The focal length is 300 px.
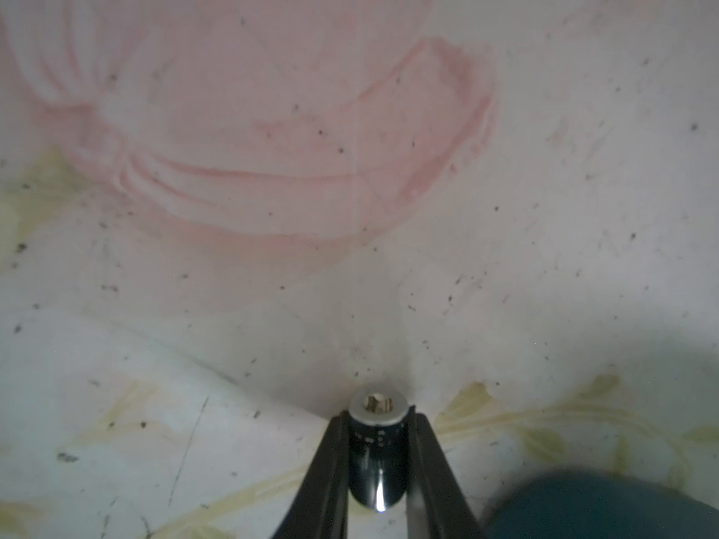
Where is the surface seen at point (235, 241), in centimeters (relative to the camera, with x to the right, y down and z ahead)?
(-3.3, -0.7, 8.4)

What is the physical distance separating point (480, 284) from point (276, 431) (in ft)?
0.265

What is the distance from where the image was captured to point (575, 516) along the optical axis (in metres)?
0.105

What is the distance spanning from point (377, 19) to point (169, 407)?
0.116 meters

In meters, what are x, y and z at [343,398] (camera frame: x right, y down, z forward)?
(-0.005, 0.040, 0.102)

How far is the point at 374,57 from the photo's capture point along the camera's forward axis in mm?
75

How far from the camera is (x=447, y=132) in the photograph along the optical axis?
82 millimetres

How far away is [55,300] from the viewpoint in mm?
83

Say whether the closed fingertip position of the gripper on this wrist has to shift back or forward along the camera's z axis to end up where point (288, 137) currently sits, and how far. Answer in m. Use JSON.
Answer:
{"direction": "back", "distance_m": 0.019}

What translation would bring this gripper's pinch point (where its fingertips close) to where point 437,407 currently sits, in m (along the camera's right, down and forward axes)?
(0.022, -0.002, 0.012)

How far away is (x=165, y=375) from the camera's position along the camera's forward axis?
0.092m

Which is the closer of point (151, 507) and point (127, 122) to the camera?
point (127, 122)

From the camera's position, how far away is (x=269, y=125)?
0.076 metres

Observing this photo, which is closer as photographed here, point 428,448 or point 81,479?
point 428,448

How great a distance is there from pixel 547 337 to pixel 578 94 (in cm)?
7.5

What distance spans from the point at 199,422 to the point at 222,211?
0.205 ft

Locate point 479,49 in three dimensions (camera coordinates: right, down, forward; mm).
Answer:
(32, -54, 77)

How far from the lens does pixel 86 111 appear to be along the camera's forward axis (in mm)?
72

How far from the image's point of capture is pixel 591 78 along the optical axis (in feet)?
0.268

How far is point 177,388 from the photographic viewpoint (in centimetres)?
9.4

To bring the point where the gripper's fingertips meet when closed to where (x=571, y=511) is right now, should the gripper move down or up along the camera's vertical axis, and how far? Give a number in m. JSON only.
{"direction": "down", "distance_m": 0.034}

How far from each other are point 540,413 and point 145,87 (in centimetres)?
15.8

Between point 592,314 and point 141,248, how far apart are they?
14.4 centimetres

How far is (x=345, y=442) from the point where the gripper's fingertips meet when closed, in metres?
0.017

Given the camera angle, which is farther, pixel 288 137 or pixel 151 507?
pixel 151 507
